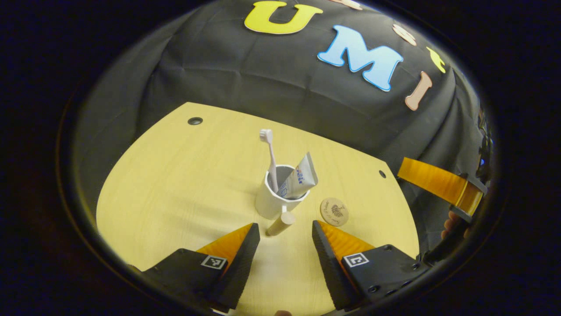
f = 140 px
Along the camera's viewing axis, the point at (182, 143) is 338 millimeters out.
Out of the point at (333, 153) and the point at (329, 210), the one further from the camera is the point at (333, 153).
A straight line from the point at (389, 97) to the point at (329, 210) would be 635 millimeters long.
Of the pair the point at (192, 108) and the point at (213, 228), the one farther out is the point at (192, 108).
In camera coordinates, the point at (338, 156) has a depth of 565 millimeters.
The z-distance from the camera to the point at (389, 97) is 447 millimeters.
